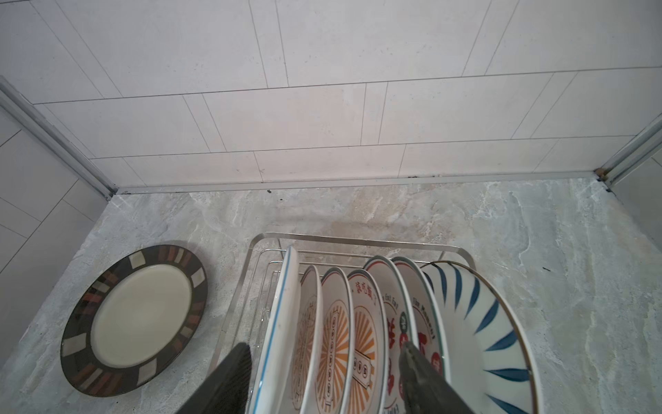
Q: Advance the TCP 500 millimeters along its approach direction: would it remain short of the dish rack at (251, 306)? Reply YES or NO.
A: NO
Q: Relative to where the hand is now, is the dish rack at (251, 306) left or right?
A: left
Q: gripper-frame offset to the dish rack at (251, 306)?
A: 120 millimeters left, then 212 millimeters down, then 229 millimeters forward
